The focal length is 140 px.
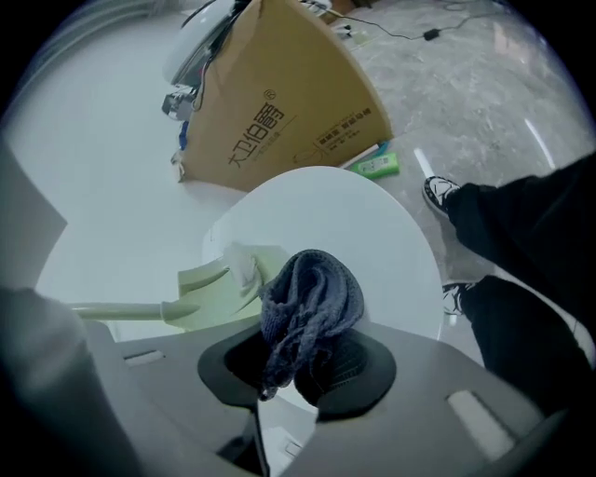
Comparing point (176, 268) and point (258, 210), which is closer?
point (258, 210)

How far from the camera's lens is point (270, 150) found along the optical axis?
20.53 inches

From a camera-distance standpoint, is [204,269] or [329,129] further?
[329,129]

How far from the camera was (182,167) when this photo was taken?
498mm

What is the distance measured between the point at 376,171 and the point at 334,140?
0.214m

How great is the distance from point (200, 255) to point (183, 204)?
27.7 cm

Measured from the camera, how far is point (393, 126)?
1.342 feet

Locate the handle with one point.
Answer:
(112, 310)

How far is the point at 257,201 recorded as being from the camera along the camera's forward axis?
0.220 m

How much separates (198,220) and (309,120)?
67.2 centimetres

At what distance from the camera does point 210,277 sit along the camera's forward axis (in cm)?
13.6

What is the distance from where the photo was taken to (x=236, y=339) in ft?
0.197

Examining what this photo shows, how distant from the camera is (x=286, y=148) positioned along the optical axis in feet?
1.709

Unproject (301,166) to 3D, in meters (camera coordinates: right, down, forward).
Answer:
(0.013, -0.386, 0.649)

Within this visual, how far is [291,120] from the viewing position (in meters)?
0.390

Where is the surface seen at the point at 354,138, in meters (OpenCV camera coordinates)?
(0.229, -0.432, 0.475)

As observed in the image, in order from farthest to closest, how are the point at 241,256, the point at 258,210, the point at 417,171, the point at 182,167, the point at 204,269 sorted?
1. the point at 182,167
2. the point at 417,171
3. the point at 258,210
4. the point at 204,269
5. the point at 241,256

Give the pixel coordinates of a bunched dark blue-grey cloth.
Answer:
(312, 303)

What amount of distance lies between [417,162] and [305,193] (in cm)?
57.1
